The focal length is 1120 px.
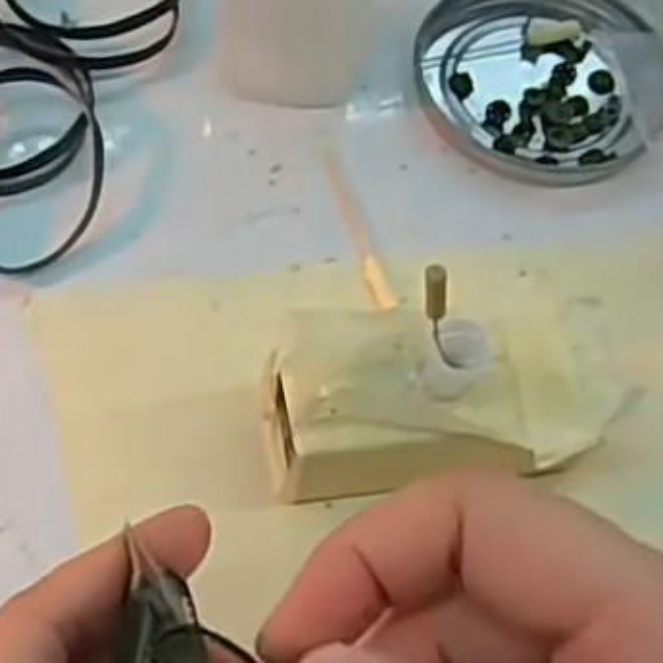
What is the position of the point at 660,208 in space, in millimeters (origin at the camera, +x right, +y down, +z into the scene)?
(93, -35, 333)

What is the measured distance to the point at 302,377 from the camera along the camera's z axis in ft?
0.860

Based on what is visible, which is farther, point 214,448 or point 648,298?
point 648,298

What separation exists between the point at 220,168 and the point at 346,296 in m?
0.059

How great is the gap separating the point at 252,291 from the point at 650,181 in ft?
0.399

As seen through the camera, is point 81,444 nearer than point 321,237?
Yes

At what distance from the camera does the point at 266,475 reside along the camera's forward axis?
28.6 cm

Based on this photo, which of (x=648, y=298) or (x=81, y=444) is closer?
(x=81, y=444)

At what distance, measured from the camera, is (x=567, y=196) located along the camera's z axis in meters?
0.340

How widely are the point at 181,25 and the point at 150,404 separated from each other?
0.134 meters

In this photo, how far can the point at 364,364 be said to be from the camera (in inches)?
10.60

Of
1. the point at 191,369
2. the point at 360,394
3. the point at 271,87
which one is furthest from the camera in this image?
the point at 271,87

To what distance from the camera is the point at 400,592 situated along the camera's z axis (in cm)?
18.4

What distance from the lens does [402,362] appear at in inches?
10.68

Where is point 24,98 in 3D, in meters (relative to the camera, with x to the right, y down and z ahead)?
(-0.097, -0.073, 0.344)

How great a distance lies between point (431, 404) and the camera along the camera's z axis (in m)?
0.268

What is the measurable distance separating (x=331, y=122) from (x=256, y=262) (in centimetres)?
5.6

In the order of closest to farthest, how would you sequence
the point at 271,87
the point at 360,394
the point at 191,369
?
the point at 360,394 < the point at 191,369 < the point at 271,87

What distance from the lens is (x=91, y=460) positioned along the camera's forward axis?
0.285 metres

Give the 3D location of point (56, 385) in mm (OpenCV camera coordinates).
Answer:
(-74, 15, 294)

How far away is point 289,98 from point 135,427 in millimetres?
113

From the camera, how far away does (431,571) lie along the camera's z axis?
18.3 centimetres

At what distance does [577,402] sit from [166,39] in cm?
17.8
